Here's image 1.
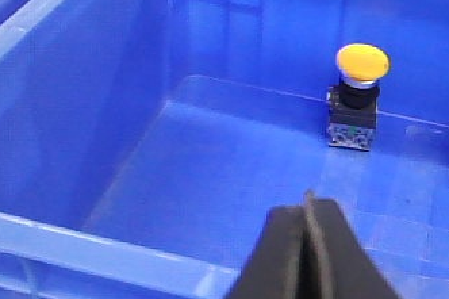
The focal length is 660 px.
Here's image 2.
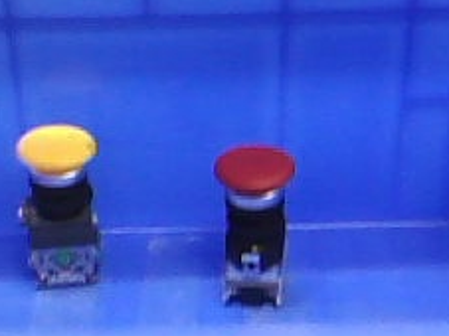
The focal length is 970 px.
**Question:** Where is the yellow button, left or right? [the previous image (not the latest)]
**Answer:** right

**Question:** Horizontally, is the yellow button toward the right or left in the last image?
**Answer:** left

